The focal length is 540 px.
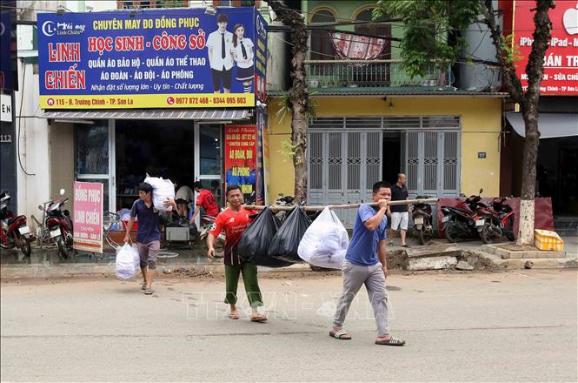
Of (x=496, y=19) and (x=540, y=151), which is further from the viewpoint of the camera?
(x=540, y=151)

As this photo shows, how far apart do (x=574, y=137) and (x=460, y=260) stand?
8652 mm

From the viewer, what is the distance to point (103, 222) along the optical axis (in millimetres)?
11773

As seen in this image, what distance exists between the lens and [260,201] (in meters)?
12.4

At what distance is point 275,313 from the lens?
661 cm

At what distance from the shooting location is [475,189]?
13.6 m

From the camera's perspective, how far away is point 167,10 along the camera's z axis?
39.2 feet

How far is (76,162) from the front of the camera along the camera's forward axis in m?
13.0

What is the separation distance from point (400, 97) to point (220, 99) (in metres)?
4.67

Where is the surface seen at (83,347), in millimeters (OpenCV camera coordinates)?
(-1981, 1507, 5191)

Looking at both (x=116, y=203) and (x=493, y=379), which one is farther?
(x=116, y=203)

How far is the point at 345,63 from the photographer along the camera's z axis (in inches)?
552

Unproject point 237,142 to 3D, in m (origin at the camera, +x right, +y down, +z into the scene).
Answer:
(-1.18, -1.13, 12.34)

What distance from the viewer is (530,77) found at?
412 inches

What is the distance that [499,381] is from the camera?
14.2 ft

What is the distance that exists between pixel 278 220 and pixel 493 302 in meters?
3.27

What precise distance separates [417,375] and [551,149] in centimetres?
1532

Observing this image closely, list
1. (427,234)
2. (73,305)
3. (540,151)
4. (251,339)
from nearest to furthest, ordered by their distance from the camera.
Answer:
(251,339) → (73,305) → (427,234) → (540,151)

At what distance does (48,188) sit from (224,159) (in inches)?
169

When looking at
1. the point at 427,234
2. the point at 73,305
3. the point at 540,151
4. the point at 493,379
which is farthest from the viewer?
the point at 540,151

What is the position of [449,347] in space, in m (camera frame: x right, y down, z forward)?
(1.55, 1.50, 5.18)

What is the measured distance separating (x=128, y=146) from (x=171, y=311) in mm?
7652

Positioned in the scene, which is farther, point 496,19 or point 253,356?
point 496,19
